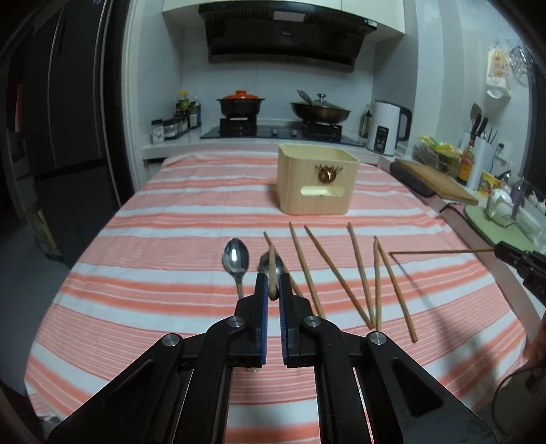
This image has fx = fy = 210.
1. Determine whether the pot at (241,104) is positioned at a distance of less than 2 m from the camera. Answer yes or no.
Yes.
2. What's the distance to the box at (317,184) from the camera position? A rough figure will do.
0.41 m.
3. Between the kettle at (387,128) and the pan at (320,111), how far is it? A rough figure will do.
0.33 m.
